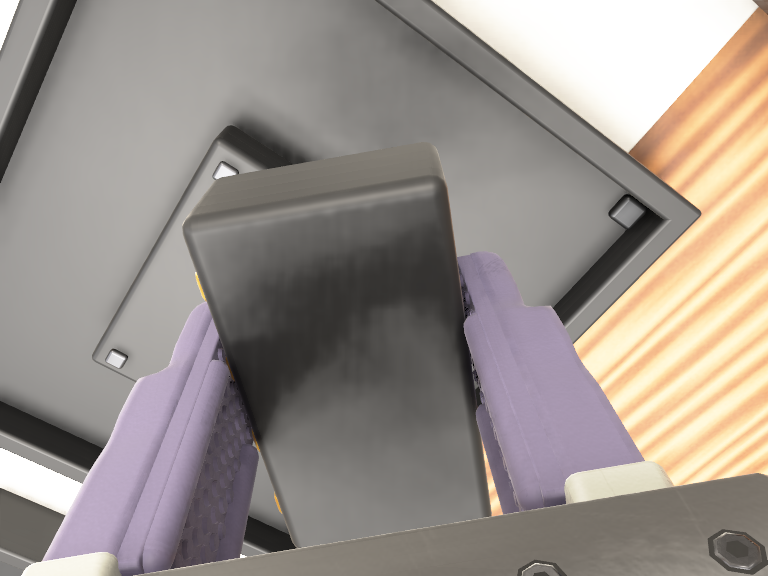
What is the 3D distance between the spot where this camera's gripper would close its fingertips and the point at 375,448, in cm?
3.1

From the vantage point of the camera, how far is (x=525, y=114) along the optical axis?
230 millimetres

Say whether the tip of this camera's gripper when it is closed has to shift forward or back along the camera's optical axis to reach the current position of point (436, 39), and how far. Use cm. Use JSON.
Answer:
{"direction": "forward", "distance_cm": 6.3}

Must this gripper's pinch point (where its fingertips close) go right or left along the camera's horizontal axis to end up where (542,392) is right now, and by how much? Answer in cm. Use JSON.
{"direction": "right", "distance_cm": 3.1}

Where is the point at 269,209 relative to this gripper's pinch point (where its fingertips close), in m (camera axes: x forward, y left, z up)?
(-0.040, 0.014, 0.024)

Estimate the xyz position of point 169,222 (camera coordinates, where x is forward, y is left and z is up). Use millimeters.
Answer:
(242, 83, 25)

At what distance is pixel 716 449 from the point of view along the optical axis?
14.10 inches

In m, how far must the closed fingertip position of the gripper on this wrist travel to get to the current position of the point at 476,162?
0.126

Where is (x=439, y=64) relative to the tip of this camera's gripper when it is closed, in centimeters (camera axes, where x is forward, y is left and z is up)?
(8.3, -2.8, 9.4)

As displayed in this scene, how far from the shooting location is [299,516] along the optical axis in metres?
0.148

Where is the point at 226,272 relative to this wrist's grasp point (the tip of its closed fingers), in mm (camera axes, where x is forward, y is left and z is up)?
(-35, 23, 12)

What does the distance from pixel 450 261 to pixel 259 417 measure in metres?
0.054

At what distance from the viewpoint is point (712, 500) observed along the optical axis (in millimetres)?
62

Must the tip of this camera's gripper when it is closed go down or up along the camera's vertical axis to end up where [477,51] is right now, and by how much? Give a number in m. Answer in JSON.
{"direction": "up", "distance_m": 0.092}

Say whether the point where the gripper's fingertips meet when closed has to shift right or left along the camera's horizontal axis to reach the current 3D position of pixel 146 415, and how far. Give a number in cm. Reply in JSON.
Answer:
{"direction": "left", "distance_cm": 3.4}

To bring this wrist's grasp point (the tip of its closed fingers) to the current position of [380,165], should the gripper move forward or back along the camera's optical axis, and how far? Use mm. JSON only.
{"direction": "back", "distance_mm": 31}

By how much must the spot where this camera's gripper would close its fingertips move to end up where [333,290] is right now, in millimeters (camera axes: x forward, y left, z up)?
(-34, 3, 9)

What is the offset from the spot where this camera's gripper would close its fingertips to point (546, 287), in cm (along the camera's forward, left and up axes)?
(12.8, -8.0, 1.0)

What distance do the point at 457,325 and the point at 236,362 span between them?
0.046 m

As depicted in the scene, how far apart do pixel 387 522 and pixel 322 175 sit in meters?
0.083
